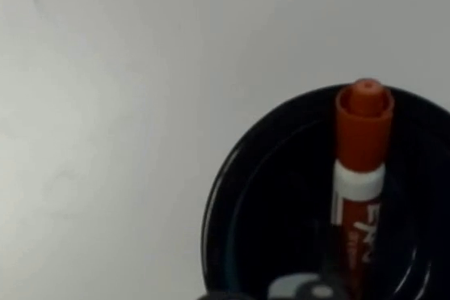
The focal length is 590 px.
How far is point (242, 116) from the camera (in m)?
0.281
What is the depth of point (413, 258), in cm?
22.2
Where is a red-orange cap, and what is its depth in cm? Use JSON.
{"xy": [363, 99], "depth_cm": 17.8}
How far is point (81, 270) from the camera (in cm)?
27.2
